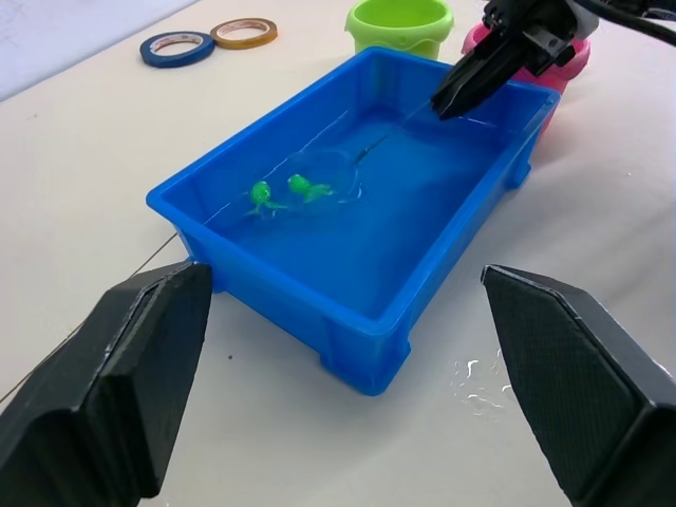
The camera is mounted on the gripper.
the tub seen at 349,201 distance from lens: 31.7 cm
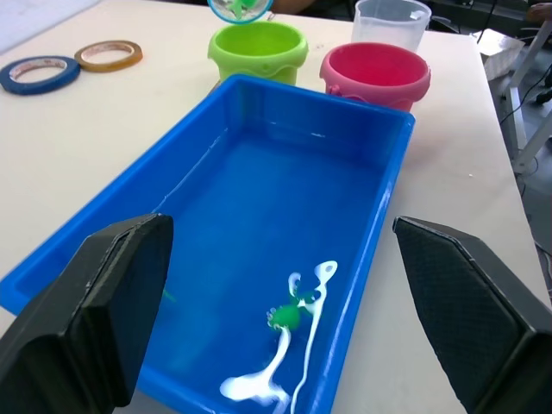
the surface at 460,277 distance from lens: 7.0 cm
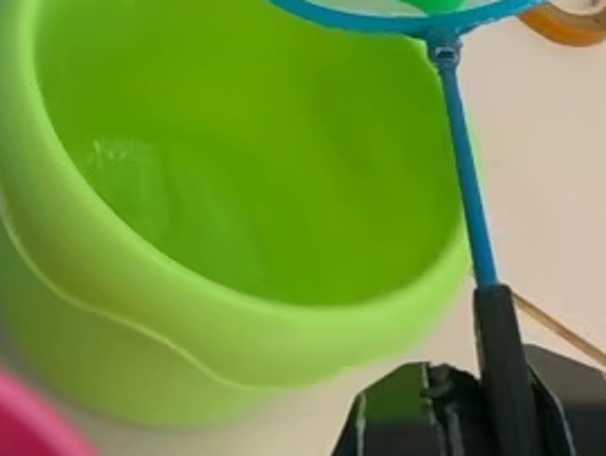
the surface at 533,398 distance from lens: 7.4 cm
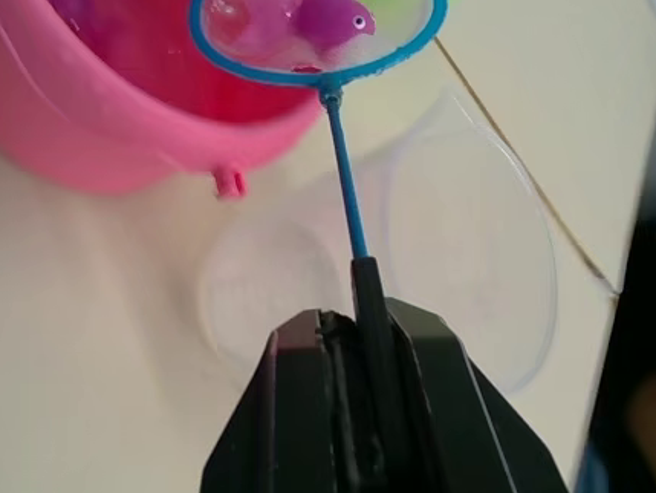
the surface at 271,360 distance from lens: 7.2 cm
